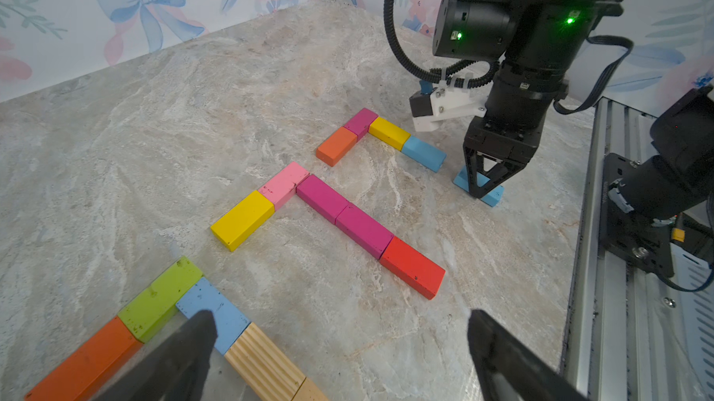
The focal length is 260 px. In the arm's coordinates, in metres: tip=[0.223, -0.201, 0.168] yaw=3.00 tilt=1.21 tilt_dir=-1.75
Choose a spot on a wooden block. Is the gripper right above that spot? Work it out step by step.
Wooden block: pixel (265, 368)
Spot straight below the gripper: (325, 378)
Error right in the picture ≈ -0.048 m
Error up in the picture ≈ 0.004 m
Picture right, in the arm's axes = (cos(yaw), sin(yaw)) = (cos(3.00), sin(3.00)) = (-0.990, 0.141)
Picture up, in the arm's axes = (-sin(yaw), cos(yaw)) = (-0.141, -0.990)
Move = error right * picture right + error up * picture up = -0.048 * (-0.990, 0.141) + 0.004 * (-0.141, -0.990) = (0.047, -0.011) m
New position = tip + move = (0.223, -0.201) + (0.047, -0.011) = (0.270, -0.212) m
Distance to move = sqrt(0.047^2 + (-0.011)^2) = 0.048 m
Lined up (within 0.02 m)? 0.048 >= 0.02, so no
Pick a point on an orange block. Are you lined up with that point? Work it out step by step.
Orange block: pixel (92, 365)
Spot straight below the gripper: (325, 378)
Error right in the picture ≈ -0.173 m
Error up in the picture ≈ 0.005 m
Picture right, in the arm's axes = (cos(yaw), sin(yaw)) = (cos(3.00), sin(3.00)) = (-0.990, 0.141)
Picture up, in the arm's axes = (-sin(yaw), cos(yaw)) = (-0.141, -0.990)
Move = error right * picture right + error up * picture up = -0.173 * (-0.990, 0.141) + 0.005 * (-0.141, -0.990) = (0.171, -0.029) m
New position = tip + move = (0.223, -0.201) + (0.171, -0.029) = (0.394, -0.230) m
Distance to move = sqrt(0.171^2 + (-0.029)^2) = 0.173 m
Lined up (within 0.02 m)? 0.173 >= 0.02, so no
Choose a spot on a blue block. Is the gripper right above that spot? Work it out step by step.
Blue block: pixel (202, 297)
Spot straight below the gripper: (325, 378)
Error right in the picture ≈ -0.110 m
Error up in the picture ≈ 0.051 m
Picture right, in the arm's axes = (cos(yaw), sin(yaw)) = (cos(3.00), sin(3.00)) = (-0.990, 0.141)
Picture up, in the arm's axes = (-sin(yaw), cos(yaw)) = (-0.141, -0.990)
Move = error right * picture right + error up * picture up = -0.110 * (-0.990, 0.141) + 0.051 * (-0.141, -0.990) = (0.102, -0.066) m
New position = tip + move = (0.223, -0.201) + (0.102, -0.066) = (0.325, -0.267) m
Distance to move = sqrt(0.102^2 + (-0.066)^2) = 0.121 m
Lined up (within 0.02 m)? 0.121 >= 0.02, so no
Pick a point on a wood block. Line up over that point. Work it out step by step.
Wood block: pixel (249, 214)
Spot straight below the gripper: (325, 378)
Error right in the picture ≈ -0.088 m
Error up in the picture ≈ 0.132 m
Picture right, in the arm's axes = (cos(yaw), sin(yaw)) = (cos(3.00), sin(3.00)) = (-0.990, 0.141)
Picture up, in the arm's axes = (-sin(yaw), cos(yaw)) = (-0.141, -0.990)
Move = error right * picture right + error up * picture up = -0.088 * (-0.990, 0.141) + 0.132 * (-0.141, -0.990) = (0.069, -0.143) m
New position = tip + move = (0.223, -0.201) + (0.069, -0.143) = (0.292, -0.344) m
Distance to move = sqrt(0.069^2 + (-0.143)^2) = 0.159 m
Lined up to begin with (within 0.02 m)? 0.159 >= 0.02, so no
